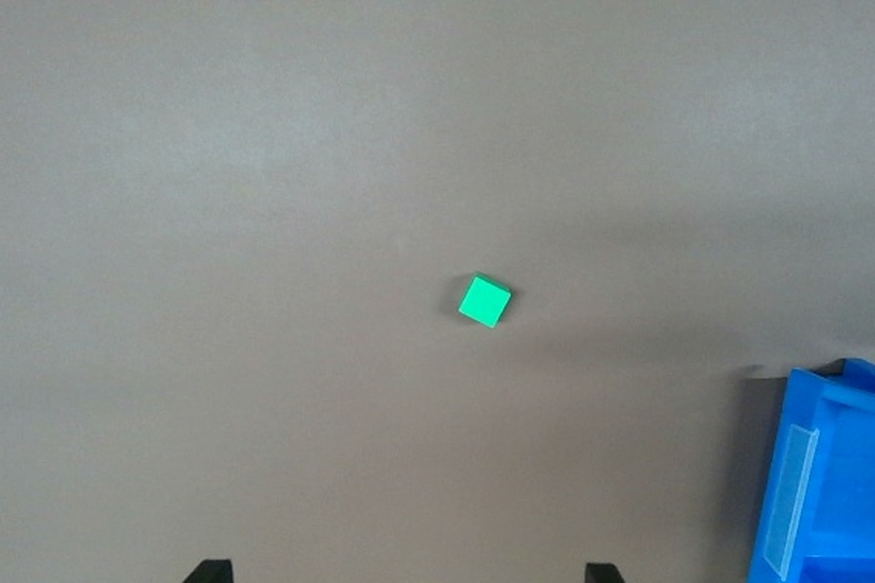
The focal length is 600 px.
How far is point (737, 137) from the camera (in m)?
0.505
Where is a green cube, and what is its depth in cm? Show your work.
Location: (485, 300)
Endpoints: (475, 320), (494, 282)
Size in pixels = √((494 − 475)² + (320 − 282)²) = 42 px
Real size ≈ 3.8 cm
Distance = focal length × real size / size in pixels = 600 × 3.8 / 42 = 54.3 cm
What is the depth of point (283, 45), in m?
0.494
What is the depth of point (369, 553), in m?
0.640
